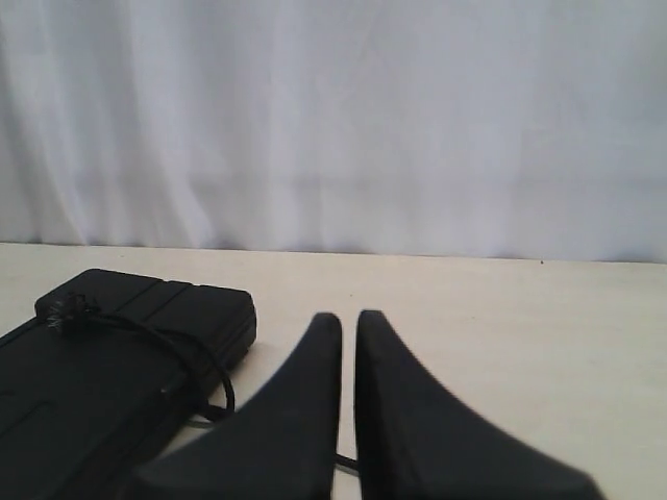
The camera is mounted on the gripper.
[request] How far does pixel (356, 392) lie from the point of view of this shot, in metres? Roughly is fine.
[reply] About 0.11 m
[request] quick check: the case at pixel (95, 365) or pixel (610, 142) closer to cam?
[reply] The case at pixel (95, 365)
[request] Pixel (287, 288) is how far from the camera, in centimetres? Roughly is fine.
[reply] About 65 cm
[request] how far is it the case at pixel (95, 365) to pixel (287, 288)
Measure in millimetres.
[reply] About 276 mm
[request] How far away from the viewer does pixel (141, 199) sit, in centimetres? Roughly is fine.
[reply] About 76 cm
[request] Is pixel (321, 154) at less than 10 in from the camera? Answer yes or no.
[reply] No
